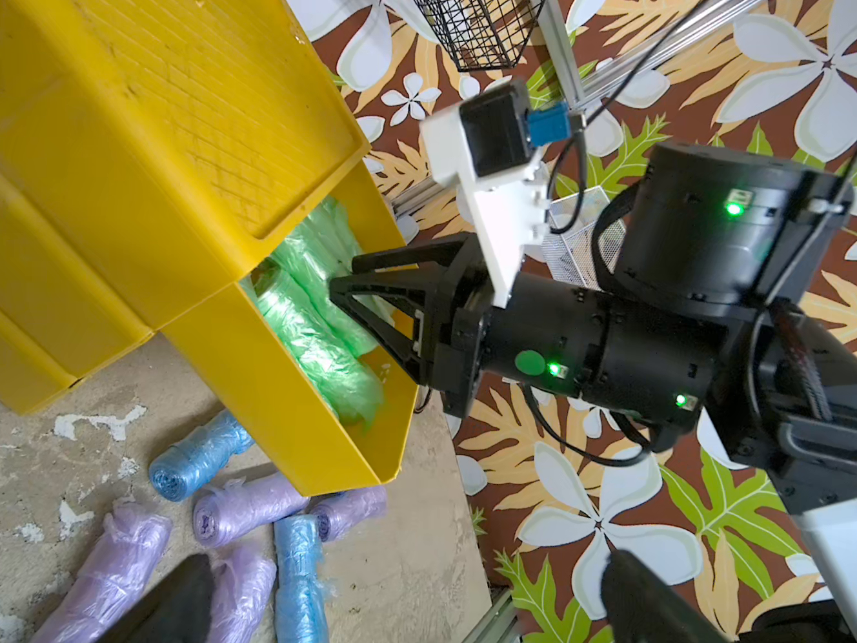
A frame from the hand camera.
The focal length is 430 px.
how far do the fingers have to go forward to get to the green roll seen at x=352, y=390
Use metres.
0.161m in the pointing direction.
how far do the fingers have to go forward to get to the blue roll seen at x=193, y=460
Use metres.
0.187m in the pointing direction.
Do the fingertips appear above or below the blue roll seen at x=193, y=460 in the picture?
The fingertips appear below the blue roll seen at x=193, y=460 in the picture.
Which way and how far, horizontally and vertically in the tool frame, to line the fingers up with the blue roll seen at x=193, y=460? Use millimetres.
It's 166mm to the left and 139mm down in the gripper's frame.
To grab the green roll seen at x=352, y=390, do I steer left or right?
Going by the photo, left.
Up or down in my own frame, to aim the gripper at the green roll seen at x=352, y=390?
The gripper should go down.
